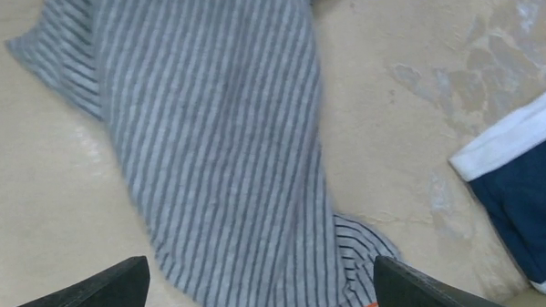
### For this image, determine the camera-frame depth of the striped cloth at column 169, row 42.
Around 21.8 centimeters

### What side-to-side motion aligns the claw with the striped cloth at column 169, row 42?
5.0 centimeters to the left

